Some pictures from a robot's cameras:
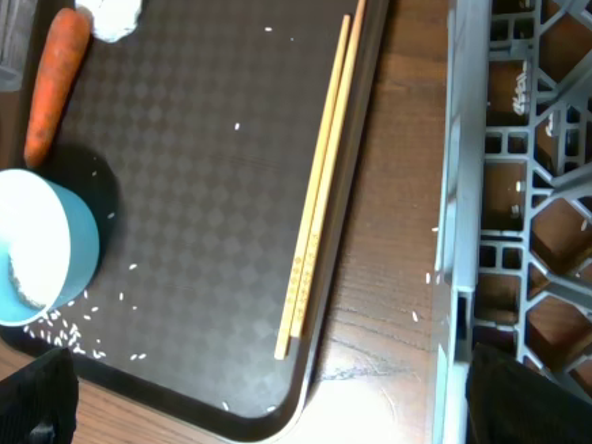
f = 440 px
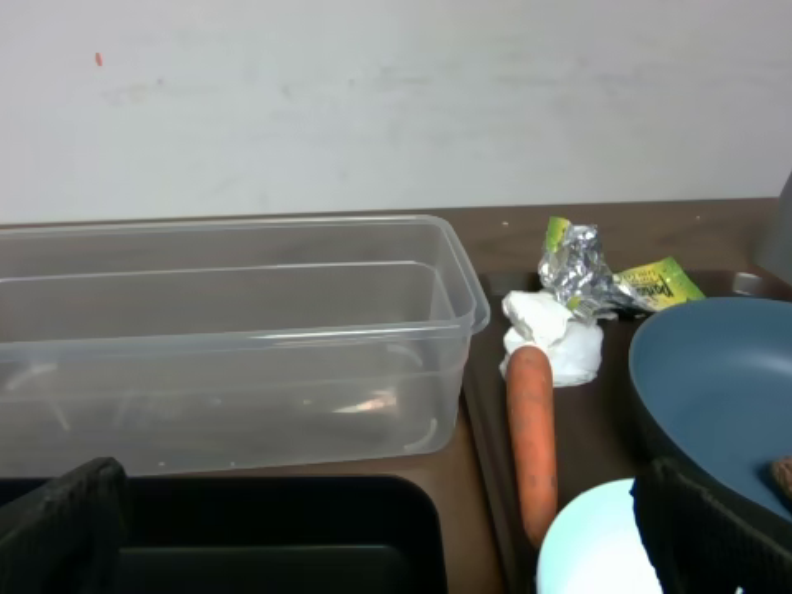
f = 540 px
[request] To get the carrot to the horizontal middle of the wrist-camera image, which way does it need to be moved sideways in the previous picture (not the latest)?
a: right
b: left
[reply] a
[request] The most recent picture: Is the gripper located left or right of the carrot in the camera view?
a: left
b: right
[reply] a
